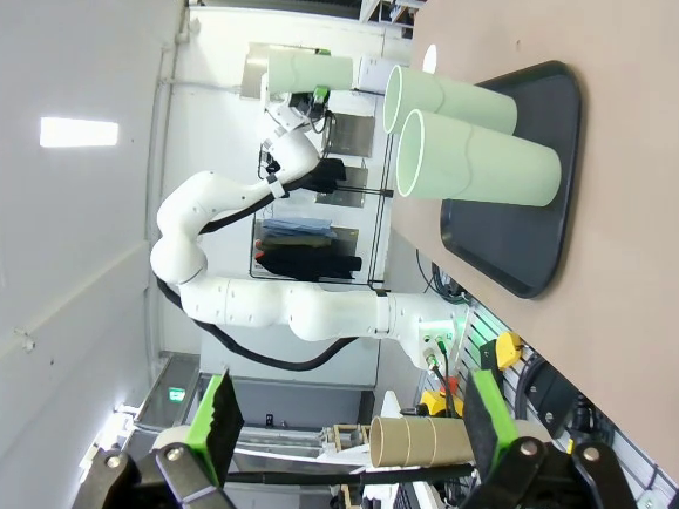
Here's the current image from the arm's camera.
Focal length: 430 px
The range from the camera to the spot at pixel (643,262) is 0.9 feet.
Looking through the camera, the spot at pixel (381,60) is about 12.9 feet away.
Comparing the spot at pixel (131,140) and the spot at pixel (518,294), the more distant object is the spot at pixel (131,140).
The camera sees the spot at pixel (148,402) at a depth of 12.6 feet.
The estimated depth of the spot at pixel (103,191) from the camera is 9.8 feet.
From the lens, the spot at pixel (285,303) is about 3.0 feet away.
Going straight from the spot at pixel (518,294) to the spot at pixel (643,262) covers 0.6 feet.
